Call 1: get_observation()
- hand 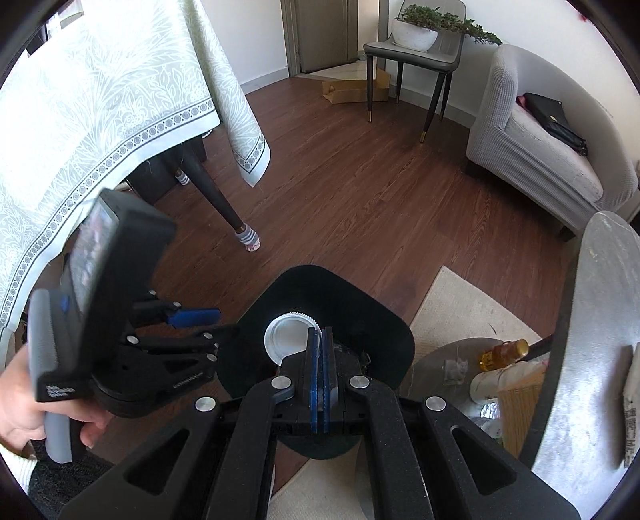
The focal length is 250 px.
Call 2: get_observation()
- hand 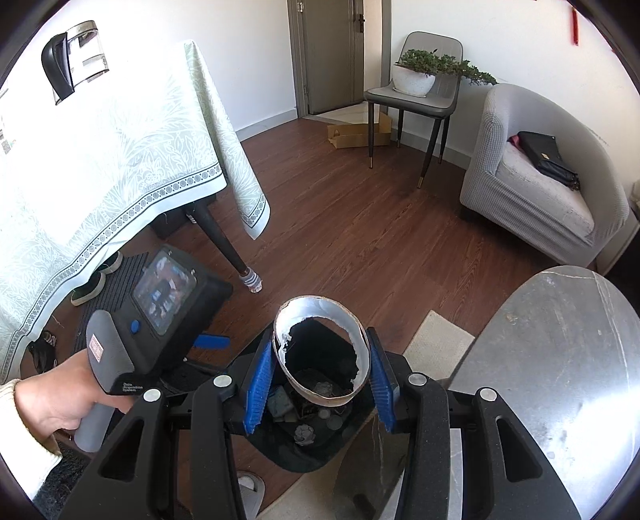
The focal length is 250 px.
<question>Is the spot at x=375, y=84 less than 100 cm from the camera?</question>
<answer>Nope</answer>
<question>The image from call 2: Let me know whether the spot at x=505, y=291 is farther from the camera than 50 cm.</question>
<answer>Yep</answer>
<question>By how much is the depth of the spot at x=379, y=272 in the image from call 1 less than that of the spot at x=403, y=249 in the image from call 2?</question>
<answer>20.7 cm</answer>
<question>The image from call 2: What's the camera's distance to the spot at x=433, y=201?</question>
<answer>~104.2 cm</answer>
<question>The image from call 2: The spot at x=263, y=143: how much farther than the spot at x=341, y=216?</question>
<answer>~56.5 cm</answer>
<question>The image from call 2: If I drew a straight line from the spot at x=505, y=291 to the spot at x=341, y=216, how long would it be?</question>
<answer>~72.7 cm</answer>
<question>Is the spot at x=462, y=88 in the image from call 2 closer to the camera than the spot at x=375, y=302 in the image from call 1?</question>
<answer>Nope</answer>
